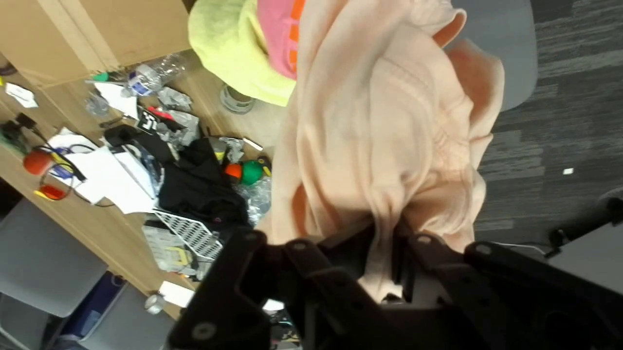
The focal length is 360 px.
Depth check: is the peach garment located at 360,126 in front of the spot at 511,148 from the camera's point of view?
A: Yes
B: No
-> A: Yes
Please verify whether the lens is less than 60 inches from the spot at 106,108.
A: No
B: Yes
-> B: Yes
How far is the spot at 141,77 from me, looking through this camera?
A: 14.5 inches
B: 33.8 inches
C: 22.2 inches
-> B: 33.8 inches
What's the length of the vector from the peach garment located at 360,126 to the spot at 317,20?
A: 7.4 inches
B: 1.1 inches
C: 3.9 inches
D: 2.0 inches
-> D: 2.0 inches
Estimate how far the spot at 267,24 lies from the spot at 141,77 in the physical scene.
A: 14.0 inches
B: 23.5 inches
-> B: 23.5 inches
camera to the spot at 585,198 longer than camera to the spot at 8,120?
A: Yes
B: No
-> A: Yes
Am I right that the spot at 267,24 is closer to the camera than the spot at 317,20, or not?
A: Yes
B: No
-> B: No
How far off is the spot at 106,108 from the spot at 511,148?
A: 14.2 inches
B: 31.0 inches
C: 148.8 inches
D: 67.9 inches
-> D: 67.9 inches
